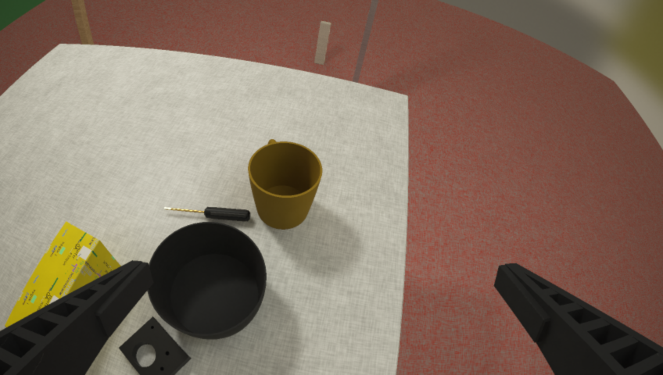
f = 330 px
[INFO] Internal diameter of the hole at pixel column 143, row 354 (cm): 2.9
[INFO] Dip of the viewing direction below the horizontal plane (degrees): 51
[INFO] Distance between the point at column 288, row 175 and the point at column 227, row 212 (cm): 9.9
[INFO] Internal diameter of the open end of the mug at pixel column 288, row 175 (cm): 8.5
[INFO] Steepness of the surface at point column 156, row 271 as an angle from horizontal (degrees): 83
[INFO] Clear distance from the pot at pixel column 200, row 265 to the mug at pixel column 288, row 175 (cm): 4.7
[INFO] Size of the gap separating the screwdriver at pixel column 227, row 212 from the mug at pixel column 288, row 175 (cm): 0.9
